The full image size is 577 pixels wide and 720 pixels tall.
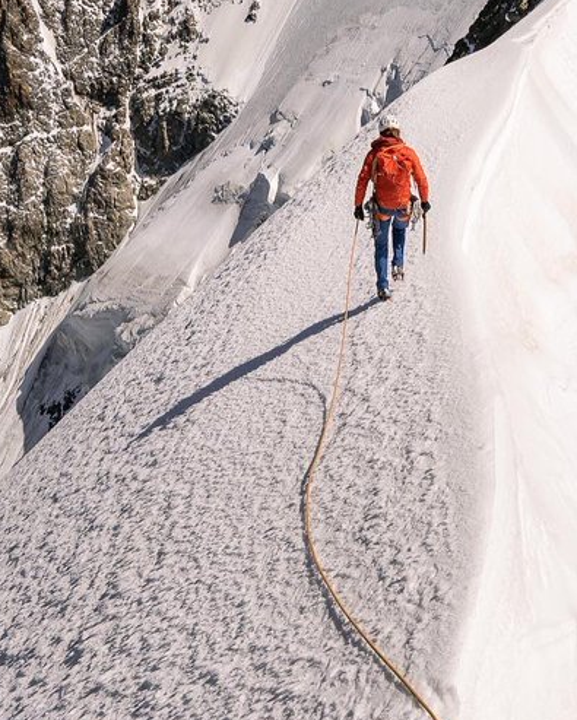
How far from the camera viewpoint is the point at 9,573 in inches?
339

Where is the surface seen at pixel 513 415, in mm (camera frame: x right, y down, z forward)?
(2087, 458, 7839)

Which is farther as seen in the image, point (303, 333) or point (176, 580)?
point (303, 333)

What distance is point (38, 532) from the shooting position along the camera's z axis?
8.93m

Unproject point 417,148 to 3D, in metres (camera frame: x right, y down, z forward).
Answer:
(2.11, -3.49, 13.20)

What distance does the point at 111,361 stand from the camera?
56749mm

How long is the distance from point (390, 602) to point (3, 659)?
11.1 feet

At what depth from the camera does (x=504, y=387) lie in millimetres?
8175

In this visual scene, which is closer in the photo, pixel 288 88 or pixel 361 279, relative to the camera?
pixel 361 279

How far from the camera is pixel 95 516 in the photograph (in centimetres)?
850

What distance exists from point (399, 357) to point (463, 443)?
4.97ft

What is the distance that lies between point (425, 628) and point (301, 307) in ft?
16.2

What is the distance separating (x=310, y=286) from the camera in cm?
1047

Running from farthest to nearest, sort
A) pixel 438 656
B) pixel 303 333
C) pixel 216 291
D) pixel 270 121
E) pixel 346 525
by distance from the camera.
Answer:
pixel 270 121
pixel 216 291
pixel 303 333
pixel 346 525
pixel 438 656

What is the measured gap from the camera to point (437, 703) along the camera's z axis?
5340 millimetres

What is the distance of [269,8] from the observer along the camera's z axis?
69950 mm

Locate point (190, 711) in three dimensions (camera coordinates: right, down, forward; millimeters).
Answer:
(-606, 2193, 6072)

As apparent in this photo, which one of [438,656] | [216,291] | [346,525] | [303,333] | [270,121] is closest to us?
[438,656]

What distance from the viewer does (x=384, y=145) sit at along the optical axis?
9.39 metres

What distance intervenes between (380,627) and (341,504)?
50.9 inches

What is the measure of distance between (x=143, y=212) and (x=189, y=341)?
6089 cm

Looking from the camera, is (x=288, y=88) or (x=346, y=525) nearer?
(x=346, y=525)

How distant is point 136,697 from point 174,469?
7.79 feet
